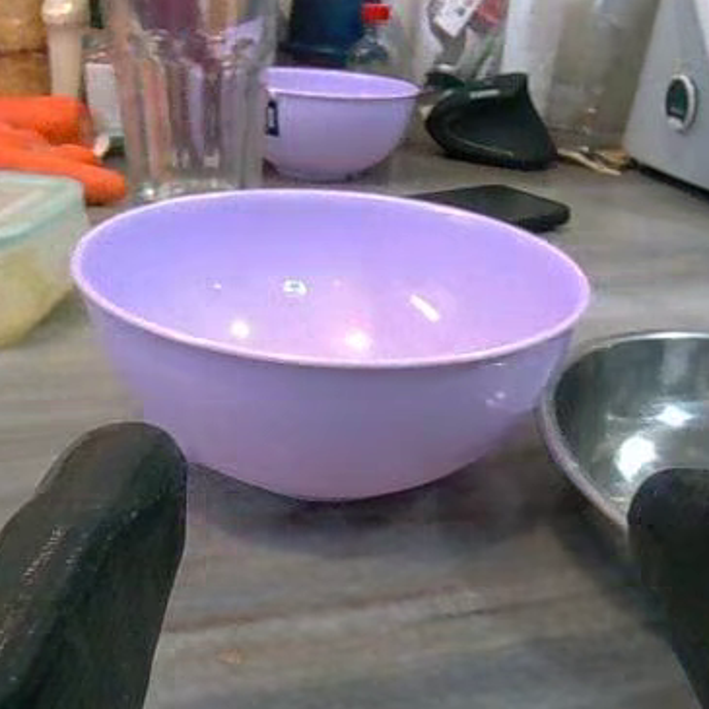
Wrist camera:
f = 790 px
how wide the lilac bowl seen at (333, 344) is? I'd put it at 11.4 centimetres.
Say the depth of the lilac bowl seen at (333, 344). I'd estimate 27.0 centimetres.
